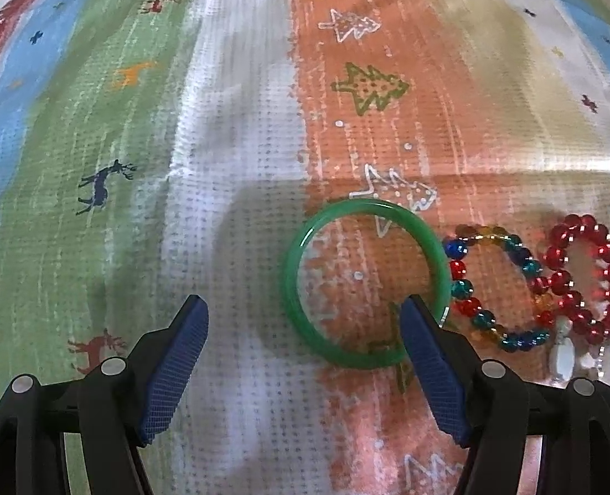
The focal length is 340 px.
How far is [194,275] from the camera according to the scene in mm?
137

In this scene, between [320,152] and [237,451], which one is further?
[320,152]

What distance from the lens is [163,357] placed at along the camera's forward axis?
8.2 cm

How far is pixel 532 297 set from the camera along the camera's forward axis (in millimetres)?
142

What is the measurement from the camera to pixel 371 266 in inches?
5.70

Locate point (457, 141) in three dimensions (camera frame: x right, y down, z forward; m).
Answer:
(0.083, -0.056, 0.165)

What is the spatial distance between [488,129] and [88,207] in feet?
0.722

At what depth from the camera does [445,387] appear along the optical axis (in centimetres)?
7.8

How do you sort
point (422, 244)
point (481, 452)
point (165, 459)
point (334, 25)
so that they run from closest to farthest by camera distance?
point (481, 452) → point (165, 459) → point (422, 244) → point (334, 25)

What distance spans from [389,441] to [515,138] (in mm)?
174

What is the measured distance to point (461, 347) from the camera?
86 millimetres

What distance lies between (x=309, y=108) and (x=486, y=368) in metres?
0.146

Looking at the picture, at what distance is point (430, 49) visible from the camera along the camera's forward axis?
18.6 cm

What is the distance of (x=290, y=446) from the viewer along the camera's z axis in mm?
119

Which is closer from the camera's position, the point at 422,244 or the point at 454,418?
the point at 454,418

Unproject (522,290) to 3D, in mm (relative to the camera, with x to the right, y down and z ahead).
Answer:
(107, 24, 143)

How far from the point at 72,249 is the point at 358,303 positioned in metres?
0.136

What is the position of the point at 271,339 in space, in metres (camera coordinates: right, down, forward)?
(-0.013, 0.037, 0.132)

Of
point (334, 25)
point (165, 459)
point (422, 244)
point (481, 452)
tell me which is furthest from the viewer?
point (334, 25)

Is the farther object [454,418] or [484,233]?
[484,233]

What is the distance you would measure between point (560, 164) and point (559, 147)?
0.013 m

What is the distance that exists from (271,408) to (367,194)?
102 millimetres

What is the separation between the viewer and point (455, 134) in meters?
0.166
